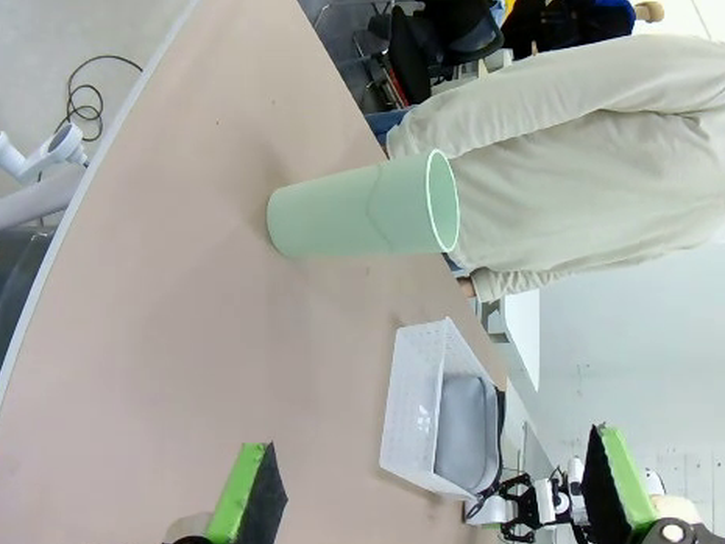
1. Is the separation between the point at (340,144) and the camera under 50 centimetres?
No
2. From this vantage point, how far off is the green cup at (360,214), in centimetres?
Around 45.9 centimetres
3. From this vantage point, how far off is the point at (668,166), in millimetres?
Around 764 millimetres
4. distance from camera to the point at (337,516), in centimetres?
Around 56.1 centimetres
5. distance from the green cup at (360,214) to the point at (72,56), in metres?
Around 1.310 metres
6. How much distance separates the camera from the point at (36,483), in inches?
Around 10.6 inches
